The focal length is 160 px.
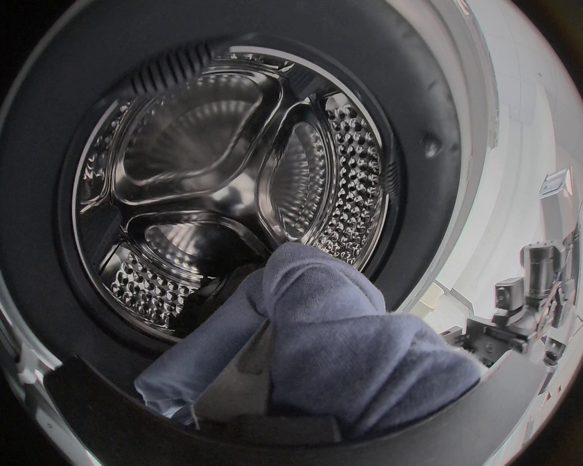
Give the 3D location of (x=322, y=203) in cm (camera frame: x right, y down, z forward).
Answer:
(8.5, -7.6, 41.4)

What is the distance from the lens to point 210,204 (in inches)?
11.22

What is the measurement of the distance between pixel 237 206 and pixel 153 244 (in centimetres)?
22.1

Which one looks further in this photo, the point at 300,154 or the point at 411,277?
the point at 300,154

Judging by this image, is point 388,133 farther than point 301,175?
No

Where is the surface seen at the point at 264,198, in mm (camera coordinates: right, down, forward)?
(-56, -71, 325)

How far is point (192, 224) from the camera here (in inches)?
11.82

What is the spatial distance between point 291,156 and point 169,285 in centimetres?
40.2

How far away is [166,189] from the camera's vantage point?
0.782 ft

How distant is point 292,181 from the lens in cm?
36.0

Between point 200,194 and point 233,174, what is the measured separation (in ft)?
0.240

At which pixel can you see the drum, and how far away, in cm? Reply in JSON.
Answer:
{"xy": [201, 158], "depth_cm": 23.8}

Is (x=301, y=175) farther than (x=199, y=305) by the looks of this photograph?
Yes

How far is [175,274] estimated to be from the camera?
1.087ft

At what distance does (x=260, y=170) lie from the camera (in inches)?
11.54

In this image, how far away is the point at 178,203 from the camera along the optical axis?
0.260m

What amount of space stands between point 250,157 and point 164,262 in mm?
320

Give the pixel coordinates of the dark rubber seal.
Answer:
(425, 91)

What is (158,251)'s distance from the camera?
301 millimetres
